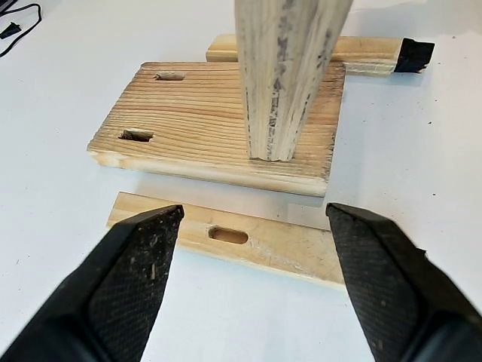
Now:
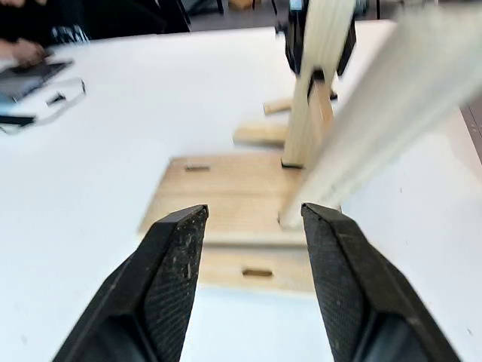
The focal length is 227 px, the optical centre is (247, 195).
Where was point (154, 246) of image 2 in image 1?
on the gripper
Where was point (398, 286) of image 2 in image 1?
on the gripper
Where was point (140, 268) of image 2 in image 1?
on the gripper
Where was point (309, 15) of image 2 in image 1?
out of view
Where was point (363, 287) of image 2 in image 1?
on the gripper
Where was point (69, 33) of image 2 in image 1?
out of view
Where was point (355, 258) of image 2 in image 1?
on the gripper
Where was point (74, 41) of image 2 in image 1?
out of view
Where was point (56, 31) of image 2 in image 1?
out of view
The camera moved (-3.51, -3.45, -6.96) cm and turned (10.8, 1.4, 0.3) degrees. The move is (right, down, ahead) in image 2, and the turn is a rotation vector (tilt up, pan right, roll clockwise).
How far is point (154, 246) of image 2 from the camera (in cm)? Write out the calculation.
In image 1: it moves with the camera, so can't triangulate
Depth by eye ≈ 6.5 cm
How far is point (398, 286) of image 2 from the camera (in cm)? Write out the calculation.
In image 1: it moves with the camera, so can't triangulate
Depth by eye ≈ 5.6 cm
